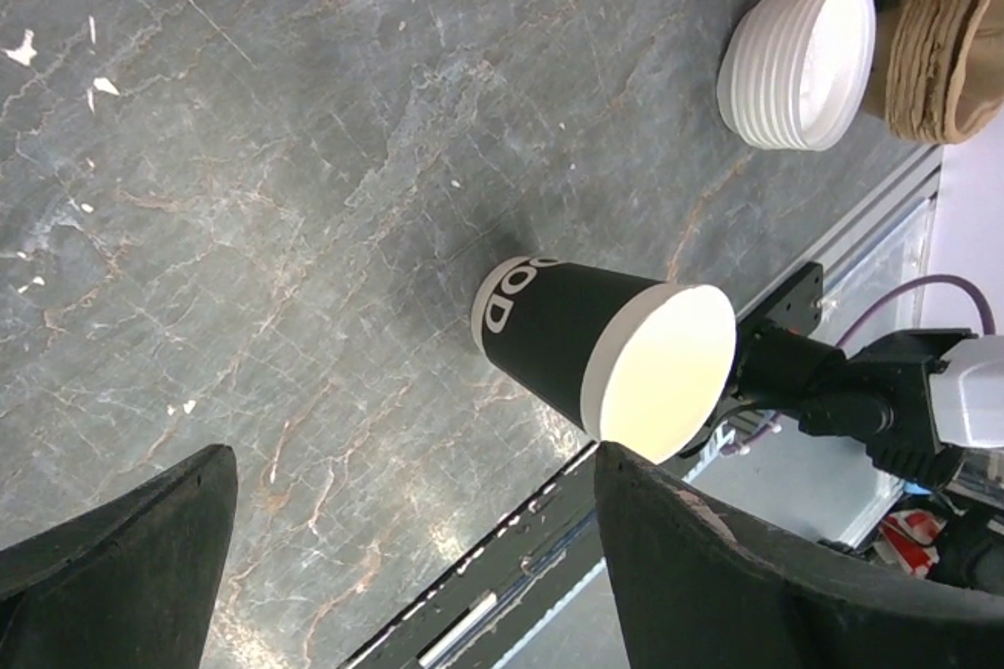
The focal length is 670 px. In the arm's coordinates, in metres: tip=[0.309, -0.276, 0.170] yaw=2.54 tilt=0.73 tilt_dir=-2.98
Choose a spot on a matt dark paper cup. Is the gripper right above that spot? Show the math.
Matt dark paper cup: at (614, 341)
Spot straight below the gripper: (200, 287)
Error right in the picture ≈ 0.136 m
Error up in the picture ≈ -0.020 m
Picture right, in the arm's axes = (cos(yaw), sin(yaw)) = (cos(2.54), sin(2.54)) = (-0.824, 0.566)
Picture up, in the arm's axes = (-sin(yaw), cos(yaw)) = (-0.566, -0.824)
Move = error right × picture right + error up × picture up = 0.136 × (-0.824, 0.566) + (-0.020) × (-0.566, -0.824) = (-0.101, 0.093) m
New position = tip + move = (0.309, -0.276) + (-0.101, 0.093) = (0.208, -0.183) m
Length of the move = √((-0.101)² + 0.093²) = 0.137 m
Lined up (within 0.02 m)? 0.137 ≥ 0.02, so no
